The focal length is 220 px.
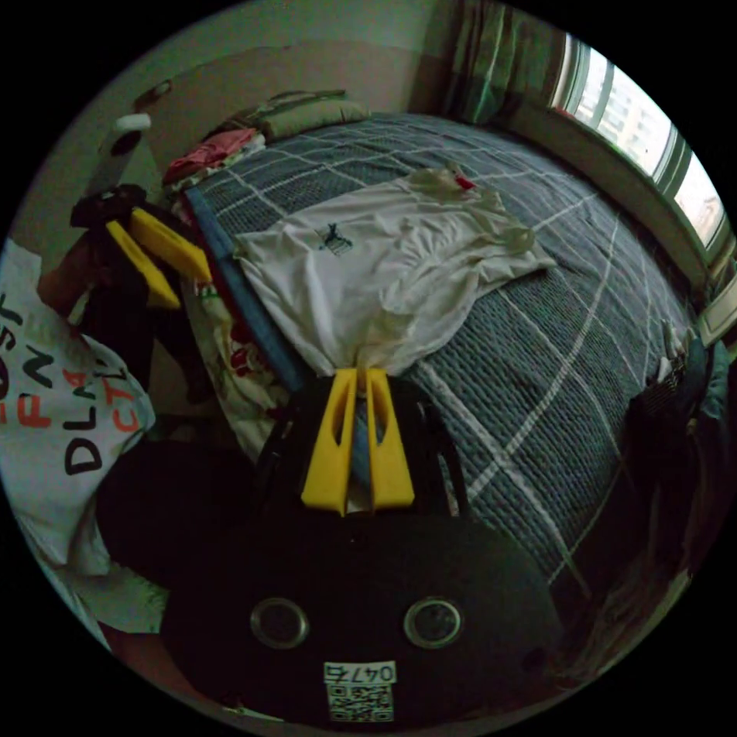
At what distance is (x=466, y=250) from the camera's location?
0.801ft

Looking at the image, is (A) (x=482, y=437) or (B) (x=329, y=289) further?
(B) (x=329, y=289)

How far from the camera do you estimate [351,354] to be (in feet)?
0.61

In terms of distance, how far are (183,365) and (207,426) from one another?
21.6cm

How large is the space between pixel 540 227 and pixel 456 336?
0.37 m

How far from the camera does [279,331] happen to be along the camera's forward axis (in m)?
0.20

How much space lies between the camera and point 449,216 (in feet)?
0.86

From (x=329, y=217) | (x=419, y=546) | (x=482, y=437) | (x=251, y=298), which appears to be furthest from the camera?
(x=329, y=217)

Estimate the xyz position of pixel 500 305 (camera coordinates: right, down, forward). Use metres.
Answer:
(0.159, -0.077, 0.229)

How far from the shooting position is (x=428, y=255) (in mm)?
231

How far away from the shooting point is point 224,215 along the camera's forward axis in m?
0.27

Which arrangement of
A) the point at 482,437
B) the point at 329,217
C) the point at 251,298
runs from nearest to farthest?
the point at 482,437 < the point at 251,298 < the point at 329,217

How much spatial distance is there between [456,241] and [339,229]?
151 mm

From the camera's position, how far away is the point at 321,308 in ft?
0.65

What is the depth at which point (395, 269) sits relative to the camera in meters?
0.22

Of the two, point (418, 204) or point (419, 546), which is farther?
point (418, 204)

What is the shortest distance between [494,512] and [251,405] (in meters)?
0.25

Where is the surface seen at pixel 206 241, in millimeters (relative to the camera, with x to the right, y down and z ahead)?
(-256, -202, 253)

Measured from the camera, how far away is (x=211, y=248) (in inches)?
9.59

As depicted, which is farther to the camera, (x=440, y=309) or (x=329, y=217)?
(x=329, y=217)

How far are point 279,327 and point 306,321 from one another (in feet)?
0.09

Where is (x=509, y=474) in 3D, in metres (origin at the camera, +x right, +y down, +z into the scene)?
(0.130, 0.097, 0.162)
